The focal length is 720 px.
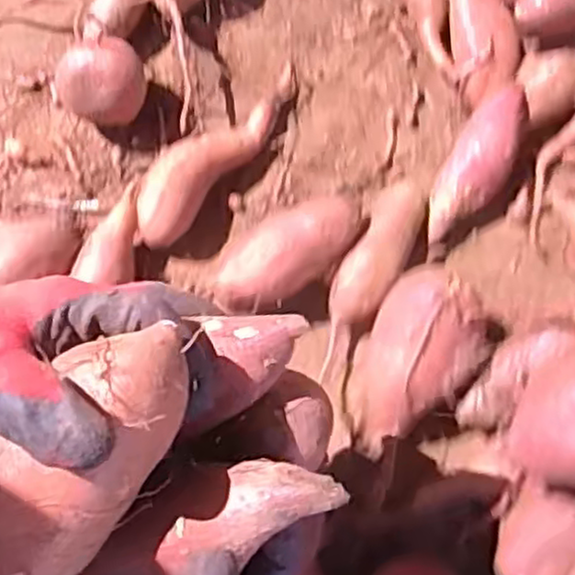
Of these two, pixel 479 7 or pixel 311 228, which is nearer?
pixel 311 228

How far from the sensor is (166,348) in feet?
0.948

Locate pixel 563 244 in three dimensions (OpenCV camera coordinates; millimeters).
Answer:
(232, -38, 624)

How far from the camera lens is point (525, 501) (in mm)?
534

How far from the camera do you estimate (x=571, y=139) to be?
0.622 metres

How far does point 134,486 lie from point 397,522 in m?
0.295

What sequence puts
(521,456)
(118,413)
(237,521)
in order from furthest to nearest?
1. (521,456)
2. (237,521)
3. (118,413)

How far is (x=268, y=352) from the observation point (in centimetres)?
33.5

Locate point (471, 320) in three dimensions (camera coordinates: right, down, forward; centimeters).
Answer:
(12.9, 2.2, 52.2)

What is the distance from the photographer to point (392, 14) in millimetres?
640

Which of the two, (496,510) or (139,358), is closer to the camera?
(139,358)

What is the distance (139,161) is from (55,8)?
0.166m

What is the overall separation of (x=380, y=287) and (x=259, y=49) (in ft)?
0.808

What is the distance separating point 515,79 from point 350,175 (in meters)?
0.158

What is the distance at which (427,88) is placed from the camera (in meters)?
0.640

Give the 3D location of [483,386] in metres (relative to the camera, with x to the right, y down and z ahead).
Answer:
(0.141, 0.070, 0.541)

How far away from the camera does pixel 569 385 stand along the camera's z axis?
490mm

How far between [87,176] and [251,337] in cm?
31.6

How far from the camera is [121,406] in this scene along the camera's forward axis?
0.274 m

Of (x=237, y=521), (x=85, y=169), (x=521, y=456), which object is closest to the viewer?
(x=237, y=521)

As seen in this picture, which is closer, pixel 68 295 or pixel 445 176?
pixel 68 295

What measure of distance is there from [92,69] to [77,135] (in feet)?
0.237

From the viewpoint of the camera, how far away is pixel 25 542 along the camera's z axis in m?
0.287
